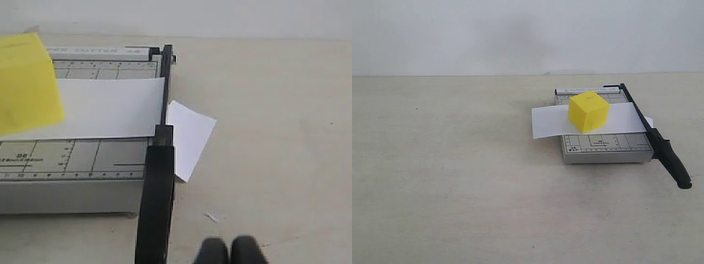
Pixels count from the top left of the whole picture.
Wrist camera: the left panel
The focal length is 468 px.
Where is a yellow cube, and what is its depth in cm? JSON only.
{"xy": [12, 84], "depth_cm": 37.1}
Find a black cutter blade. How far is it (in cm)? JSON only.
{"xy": [156, 194], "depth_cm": 28.5}
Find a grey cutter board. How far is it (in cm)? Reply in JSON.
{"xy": [32, 170], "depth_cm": 35.8}
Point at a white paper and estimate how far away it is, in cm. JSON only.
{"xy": [106, 108], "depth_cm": 43.2}
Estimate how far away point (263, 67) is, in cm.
59.6
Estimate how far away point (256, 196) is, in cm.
39.9
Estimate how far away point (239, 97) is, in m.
0.534
